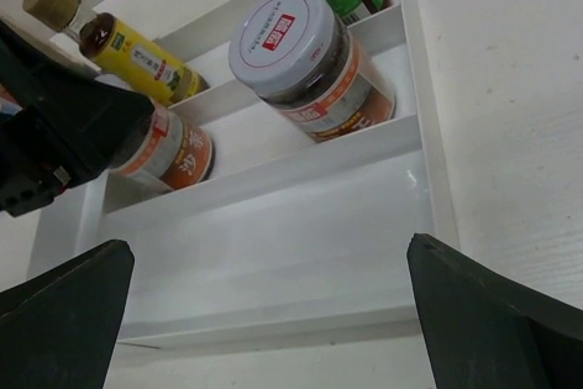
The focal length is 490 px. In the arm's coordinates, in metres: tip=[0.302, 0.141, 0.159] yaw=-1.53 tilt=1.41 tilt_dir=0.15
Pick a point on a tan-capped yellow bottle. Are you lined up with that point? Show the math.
Tan-capped yellow bottle: pixel (116, 47)
Going straight down, the gripper lands at: (434, 327)
Gap right in the image ≈ -0.161 m
Gap up in the image ≈ 0.201 m
Image right, in the arm's axes = (cos(yaw), sin(yaw)) = (cos(-1.53), sin(-1.53)) = (0.041, -0.999)
Image up, in the arm's axes = (-sin(yaw), cos(yaw)) = (0.999, 0.041)
Move = gap right × image right + gap up × image up = -0.161 × (0.041, -0.999) + 0.201 × (0.999, 0.041) = (0.194, 0.169) m
Goal = tip + move = (0.302, 0.141) + (0.194, 0.169) = (0.496, 0.310) m
Distance to move = √(0.194² + 0.169²) = 0.257 m
Lined up (within 0.02 m)? 0.257 ≥ 0.02, so no
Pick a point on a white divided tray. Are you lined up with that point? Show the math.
White divided tray: pixel (292, 238)
Going straight down, the gripper lands at: (434, 327)
Gap right in the image ≈ -0.082 m
Gap up in the image ≈ 0.067 m
Image right, in the arm's axes = (cos(yaw), sin(yaw)) = (cos(-1.53), sin(-1.53)) = (0.041, -0.999)
Image up, in the arm's axes = (-sin(yaw), cos(yaw)) = (0.999, 0.041)
Move = gap right × image right + gap up × image up = -0.082 × (0.041, -0.999) + 0.067 × (0.999, 0.041) = (0.064, 0.085) m
Goal = tip + move = (0.302, 0.141) + (0.064, 0.085) = (0.366, 0.226) m
Distance to move = √(0.064² + 0.085²) = 0.106 m
Lined up (within 0.02 m)? 0.106 ≥ 0.02, so no
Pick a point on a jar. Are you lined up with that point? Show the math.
Jar: pixel (292, 53)
Going straight down, the gripper lands at: (434, 327)
Gap right in the image ≈ -0.014 m
Gap up in the image ≈ 0.117 m
Image right, in the arm's axes = (cos(yaw), sin(yaw)) = (cos(-1.53), sin(-1.53)) = (0.041, -0.999)
Image up, in the arm's axes = (-sin(yaw), cos(yaw)) = (0.999, 0.041)
Move = gap right × image right + gap up × image up = -0.014 × (0.041, -0.999) + 0.117 × (0.999, 0.041) = (0.116, 0.019) m
Goal = tip + move = (0.302, 0.141) + (0.116, 0.019) = (0.418, 0.160) m
Distance to move = √(0.116² + 0.019²) = 0.118 m
Lined up (within 0.02 m)? 0.118 ≥ 0.02, so no
